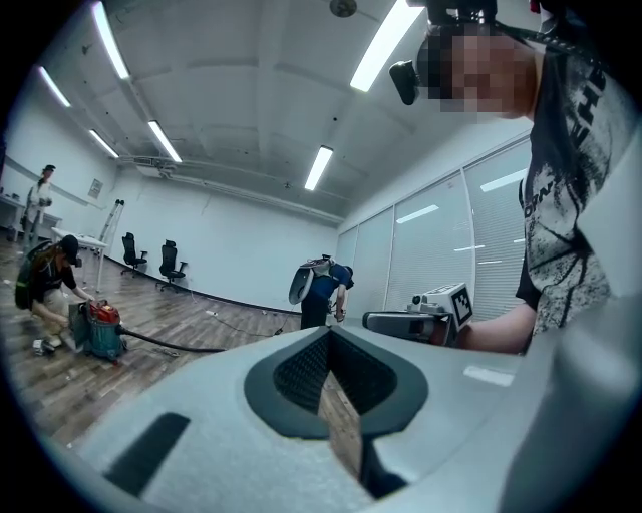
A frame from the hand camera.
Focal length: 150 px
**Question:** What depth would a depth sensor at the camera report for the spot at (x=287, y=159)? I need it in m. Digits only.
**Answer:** 3.21

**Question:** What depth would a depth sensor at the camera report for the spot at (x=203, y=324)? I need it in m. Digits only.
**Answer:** 1.81

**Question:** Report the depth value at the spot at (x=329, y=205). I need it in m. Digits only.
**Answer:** 4.17

